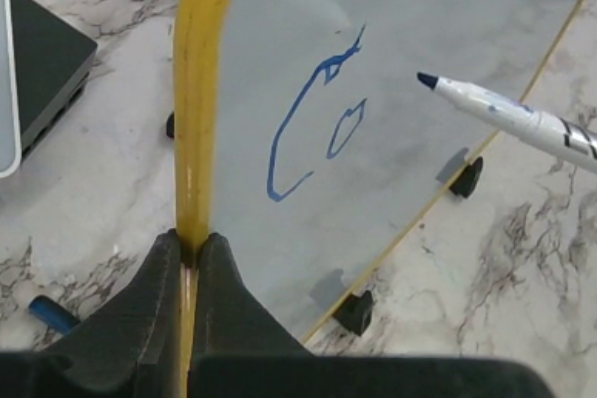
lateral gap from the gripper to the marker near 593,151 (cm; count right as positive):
10.5
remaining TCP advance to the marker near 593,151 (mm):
26
